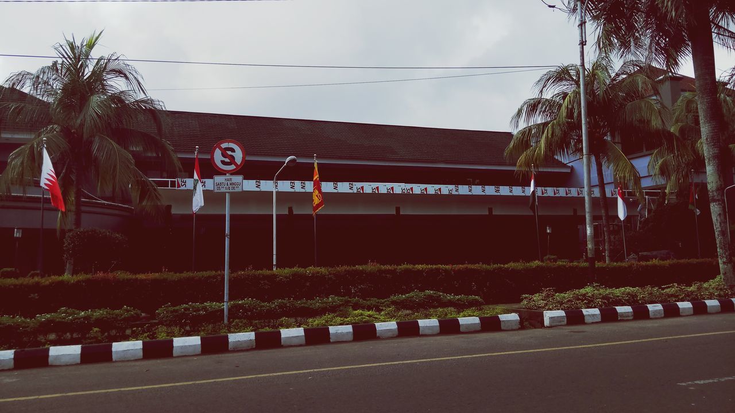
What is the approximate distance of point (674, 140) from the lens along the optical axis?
20828mm

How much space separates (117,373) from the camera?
6516mm

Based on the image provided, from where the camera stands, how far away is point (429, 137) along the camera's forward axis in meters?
36.9

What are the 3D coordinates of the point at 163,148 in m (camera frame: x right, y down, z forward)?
(-6.60, -1.87, 17.36)

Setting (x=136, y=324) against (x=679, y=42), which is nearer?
(x=136, y=324)

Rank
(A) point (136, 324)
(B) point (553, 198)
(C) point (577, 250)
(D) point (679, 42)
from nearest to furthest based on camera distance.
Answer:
(A) point (136, 324) → (D) point (679, 42) → (B) point (553, 198) → (C) point (577, 250)

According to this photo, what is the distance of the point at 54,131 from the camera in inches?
625

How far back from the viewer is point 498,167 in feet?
116

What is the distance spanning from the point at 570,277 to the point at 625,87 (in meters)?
9.52

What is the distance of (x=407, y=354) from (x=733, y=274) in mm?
10863

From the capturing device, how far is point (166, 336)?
8578 mm

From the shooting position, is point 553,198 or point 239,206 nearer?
point 239,206

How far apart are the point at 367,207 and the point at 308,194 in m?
3.44

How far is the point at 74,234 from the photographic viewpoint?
14.8 meters

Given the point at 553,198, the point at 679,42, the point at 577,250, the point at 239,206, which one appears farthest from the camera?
the point at 577,250

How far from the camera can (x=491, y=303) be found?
1380 cm

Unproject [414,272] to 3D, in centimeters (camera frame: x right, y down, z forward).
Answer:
(116, 161, 1312)

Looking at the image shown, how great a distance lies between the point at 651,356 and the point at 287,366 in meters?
4.42

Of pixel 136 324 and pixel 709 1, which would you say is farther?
pixel 709 1

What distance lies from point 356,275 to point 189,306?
4.13 m

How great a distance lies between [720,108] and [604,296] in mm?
18918

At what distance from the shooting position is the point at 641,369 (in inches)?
229

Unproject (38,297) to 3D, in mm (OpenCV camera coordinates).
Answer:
(-6152, 1700, 10023)
